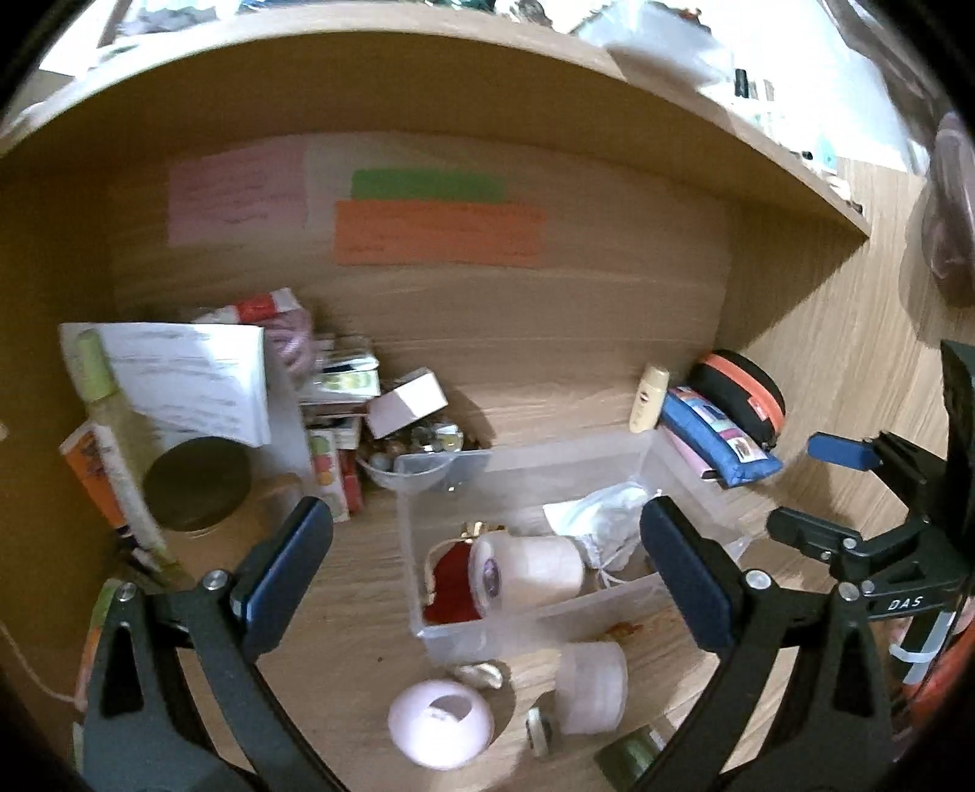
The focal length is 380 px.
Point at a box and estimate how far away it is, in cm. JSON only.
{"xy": [406, 406], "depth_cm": 32.3}
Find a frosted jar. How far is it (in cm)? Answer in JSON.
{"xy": [593, 686], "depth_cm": 14.9}
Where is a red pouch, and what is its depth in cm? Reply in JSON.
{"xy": [451, 585], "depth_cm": 25.3}
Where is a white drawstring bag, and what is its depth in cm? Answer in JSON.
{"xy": [604, 524], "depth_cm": 27.6}
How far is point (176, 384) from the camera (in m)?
0.165
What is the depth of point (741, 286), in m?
0.435
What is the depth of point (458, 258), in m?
0.346
